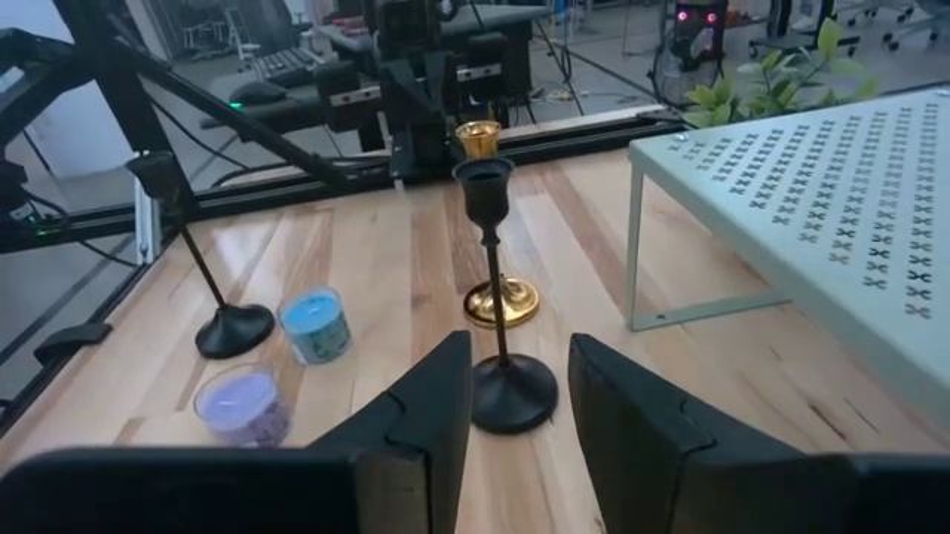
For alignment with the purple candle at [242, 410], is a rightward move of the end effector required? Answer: No
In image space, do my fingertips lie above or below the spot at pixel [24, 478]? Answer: Above
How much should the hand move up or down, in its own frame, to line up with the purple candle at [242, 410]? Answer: 14.0 cm down
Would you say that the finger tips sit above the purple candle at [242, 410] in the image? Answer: Yes
